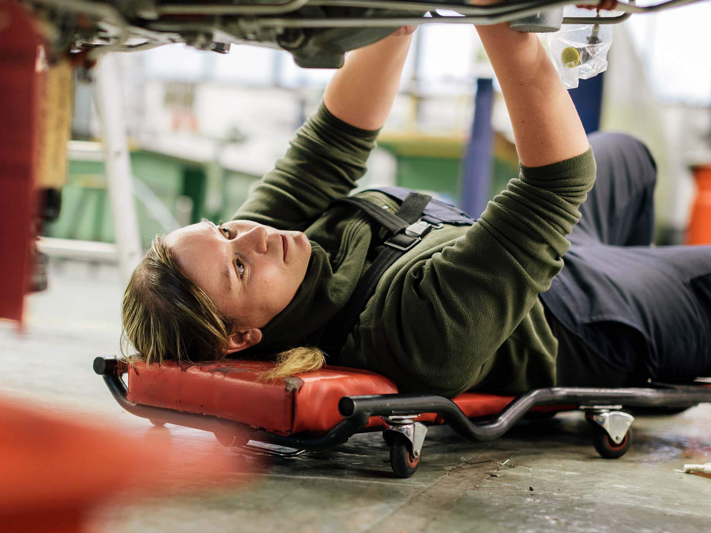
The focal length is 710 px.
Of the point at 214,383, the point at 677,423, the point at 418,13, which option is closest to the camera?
the point at 418,13

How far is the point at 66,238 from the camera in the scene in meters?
5.92

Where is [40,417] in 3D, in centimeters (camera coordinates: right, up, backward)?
(-59, -28, -133)

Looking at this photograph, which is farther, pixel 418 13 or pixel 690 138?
pixel 690 138

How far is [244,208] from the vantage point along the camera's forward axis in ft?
4.97

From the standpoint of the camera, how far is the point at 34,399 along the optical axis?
1499mm

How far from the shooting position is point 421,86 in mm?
7137

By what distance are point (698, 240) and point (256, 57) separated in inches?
206

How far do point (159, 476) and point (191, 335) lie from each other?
9.9 inches

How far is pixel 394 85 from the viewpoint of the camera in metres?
1.51

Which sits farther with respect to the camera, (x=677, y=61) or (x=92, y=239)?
(x=677, y=61)

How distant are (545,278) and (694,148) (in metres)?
7.02

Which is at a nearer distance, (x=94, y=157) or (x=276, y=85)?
(x=94, y=157)

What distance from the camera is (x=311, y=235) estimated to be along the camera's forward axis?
1411mm

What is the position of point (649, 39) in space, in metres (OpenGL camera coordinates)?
(3.13, 2.42, -7.49)

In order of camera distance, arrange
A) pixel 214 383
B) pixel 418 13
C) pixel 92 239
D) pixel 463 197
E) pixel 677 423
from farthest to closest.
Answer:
pixel 92 239 > pixel 463 197 > pixel 677 423 > pixel 214 383 > pixel 418 13

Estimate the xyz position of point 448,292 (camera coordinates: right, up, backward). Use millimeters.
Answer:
(140, -39, -1057)

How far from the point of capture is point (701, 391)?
57.1 inches

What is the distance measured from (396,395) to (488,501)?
0.19m

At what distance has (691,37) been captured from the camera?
713 centimetres

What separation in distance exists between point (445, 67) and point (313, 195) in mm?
6440

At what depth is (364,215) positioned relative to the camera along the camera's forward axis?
139 cm

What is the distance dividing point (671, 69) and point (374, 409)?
764 centimetres
